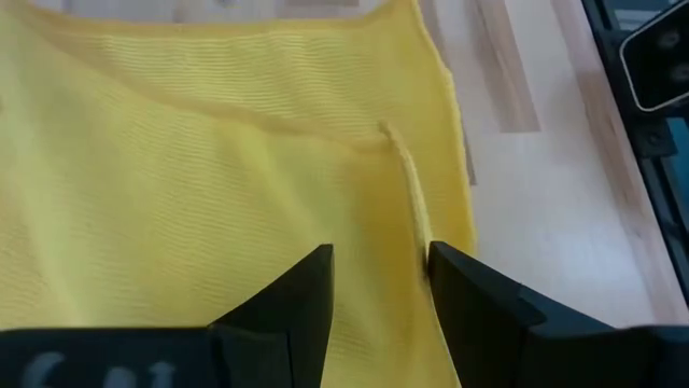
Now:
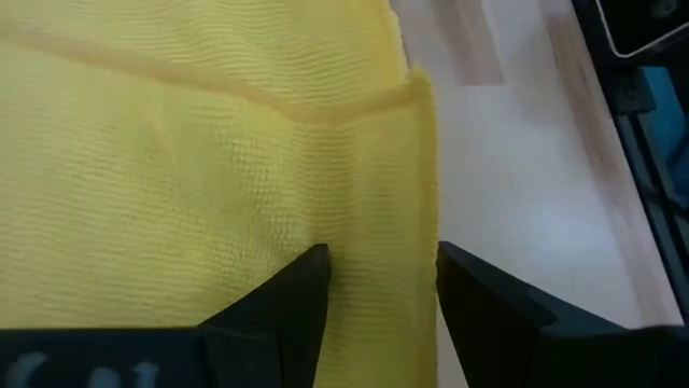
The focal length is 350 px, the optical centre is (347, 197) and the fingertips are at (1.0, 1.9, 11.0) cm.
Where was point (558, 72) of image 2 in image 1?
[587, 122]
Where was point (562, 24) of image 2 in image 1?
[592, 81]
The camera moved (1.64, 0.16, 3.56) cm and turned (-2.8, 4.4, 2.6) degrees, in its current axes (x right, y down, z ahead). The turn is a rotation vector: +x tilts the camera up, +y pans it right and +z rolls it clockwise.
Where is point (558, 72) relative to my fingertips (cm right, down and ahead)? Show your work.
In image 1: (587, 122)
Lens distortion: small
Without the rotation = (587, 122) rotated by (2.8, -4.4, -2.6) degrees = (548, 98)
Shift in y = 98 - 72 = 26 px
Pixels from centre = 98 - 197 = -99 px
Depth = (focal length · move down - pixels from centre · move ahead) / shift = (350 · 0.16 - (-99) · 3.56) / 26 = (56 - (-352.44)) / 26 = 408.44 / 26 = 15.7 cm
Right of the camera ≈ 9.6 cm
Down from the camera ≈ -5.7 cm
Offset = (right, down, depth) - fingertips = (9.6, -5.7, 15.7) - (1.0, 1.9, 11.0) = (8.6, -7.6, 4.7) cm
Is that point where the fingertips would close? no
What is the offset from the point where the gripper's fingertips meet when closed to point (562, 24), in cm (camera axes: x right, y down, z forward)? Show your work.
In image 1: (592, 81)
Lens distortion: small
Without the rotation = (592, 81) rotated by (2.8, -4.4, -2.6) degrees = (552, 58)
Shift in y = 58 - 24 = 34 px
Pixels from centre = 58 - 197 = -139 px
Depth = (focal length · move down - pixels from centre · move ahead) / shift = (350 · 0.16 - (-139) · 3.56) / 34 = (56 - (-494.84)) / 34 = 550.84 / 34 = 16.2 cm
Right of the camera ≈ 10.1 cm
Down from the camera ≈ -8.1 cm
Offset = (right, down, depth) - fingertips = (10.1, -8.1, 16.2) - (1.0, 1.9, 11.0) = (9.1, -10.0, 5.2) cm
Is that point where the fingertips would close? no
